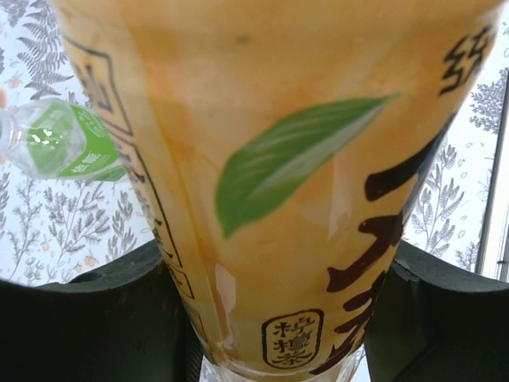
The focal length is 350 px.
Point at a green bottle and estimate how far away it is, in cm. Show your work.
Pixel: (55, 138)
Opposite edges: (61, 178), (64, 101)
Span in the image = √((64 - 61)² + (178 - 101)²) = 77 px
Physical span ≈ 6.3 cm
Depth = focal length · physical span / span in the image = 350 · 6.3 / 77 = 28.6 cm
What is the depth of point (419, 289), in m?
0.073
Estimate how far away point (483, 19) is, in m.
0.045
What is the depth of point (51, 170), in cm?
27.4
